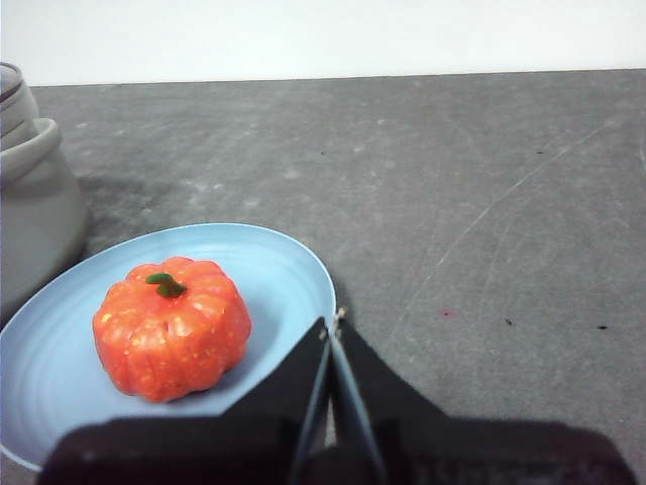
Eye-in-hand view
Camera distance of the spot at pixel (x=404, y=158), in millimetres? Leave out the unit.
479
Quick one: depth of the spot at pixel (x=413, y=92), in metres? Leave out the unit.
0.649
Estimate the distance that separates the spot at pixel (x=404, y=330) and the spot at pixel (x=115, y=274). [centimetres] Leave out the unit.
21.1
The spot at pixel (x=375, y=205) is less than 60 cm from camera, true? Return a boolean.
true
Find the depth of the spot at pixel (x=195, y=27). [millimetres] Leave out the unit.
739
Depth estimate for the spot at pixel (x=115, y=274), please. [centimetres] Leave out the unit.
33.3
